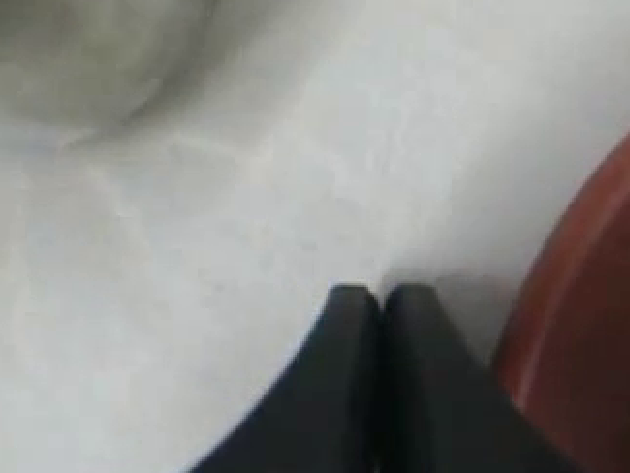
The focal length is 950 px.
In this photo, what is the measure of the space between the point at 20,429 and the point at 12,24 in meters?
0.073

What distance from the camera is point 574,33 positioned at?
0.123 metres

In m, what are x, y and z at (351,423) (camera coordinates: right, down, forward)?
(0.003, 0.016, 0.086)

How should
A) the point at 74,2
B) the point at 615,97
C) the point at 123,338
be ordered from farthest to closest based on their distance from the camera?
the point at 123,338 > the point at 615,97 > the point at 74,2

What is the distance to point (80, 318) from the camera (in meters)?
0.145

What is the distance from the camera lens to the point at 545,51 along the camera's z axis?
0.124m

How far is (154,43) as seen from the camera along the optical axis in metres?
0.119

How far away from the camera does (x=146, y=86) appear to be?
126 millimetres

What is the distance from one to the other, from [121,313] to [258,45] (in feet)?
0.143

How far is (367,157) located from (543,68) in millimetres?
27

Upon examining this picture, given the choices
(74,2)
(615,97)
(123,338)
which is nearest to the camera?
(74,2)

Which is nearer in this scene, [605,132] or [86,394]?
[605,132]

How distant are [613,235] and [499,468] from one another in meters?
0.046

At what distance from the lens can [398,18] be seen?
0.130 meters

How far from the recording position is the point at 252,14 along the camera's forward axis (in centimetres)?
13.6

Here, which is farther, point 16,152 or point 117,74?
point 16,152

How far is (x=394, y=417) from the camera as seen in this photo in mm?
98

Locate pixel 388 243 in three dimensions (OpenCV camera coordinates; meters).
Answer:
(0.010, 0.001, 0.132)

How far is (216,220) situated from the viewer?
13.8cm

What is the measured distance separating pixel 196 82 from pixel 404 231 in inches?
1.47

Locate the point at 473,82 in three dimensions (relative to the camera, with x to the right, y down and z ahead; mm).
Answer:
(22, -21, 127)

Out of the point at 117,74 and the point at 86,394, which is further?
the point at 86,394
